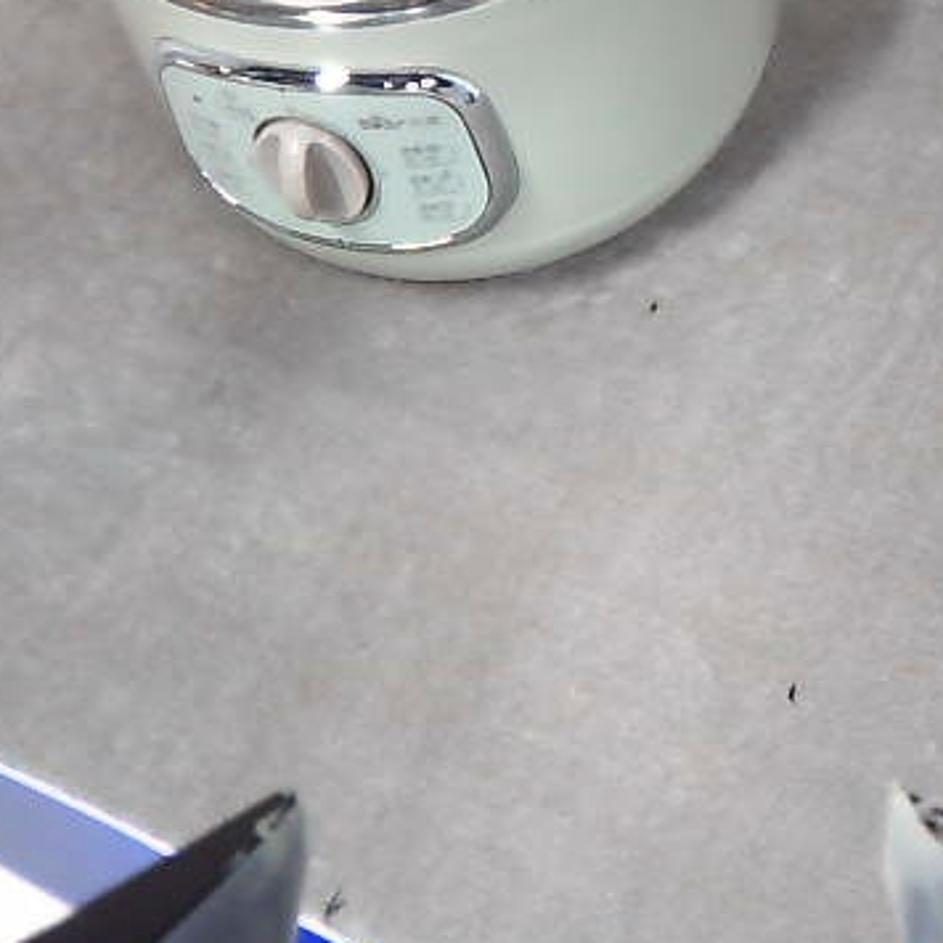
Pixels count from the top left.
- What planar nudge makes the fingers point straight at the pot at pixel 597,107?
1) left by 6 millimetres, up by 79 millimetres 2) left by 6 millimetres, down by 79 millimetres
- 1) left by 6 millimetres, up by 79 millimetres
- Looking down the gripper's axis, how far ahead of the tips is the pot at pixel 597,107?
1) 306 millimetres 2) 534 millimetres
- 1) 306 millimetres
